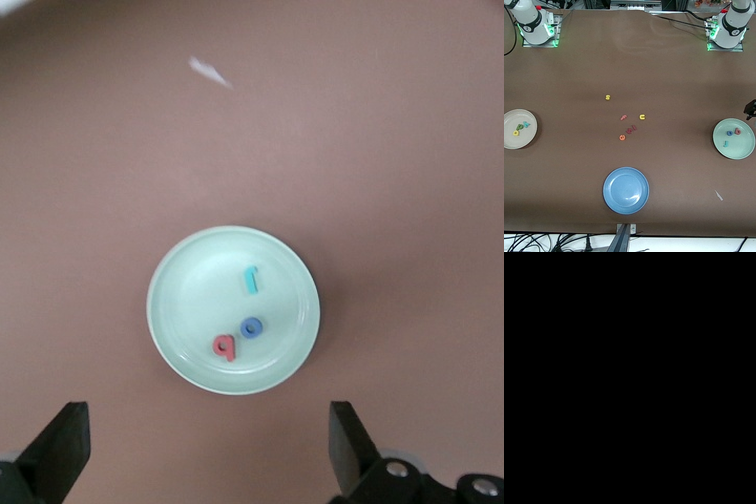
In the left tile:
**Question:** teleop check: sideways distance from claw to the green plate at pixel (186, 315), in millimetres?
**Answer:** Left: 50 millimetres

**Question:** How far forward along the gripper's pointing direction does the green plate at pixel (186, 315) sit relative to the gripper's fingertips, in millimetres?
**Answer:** 321 millimetres

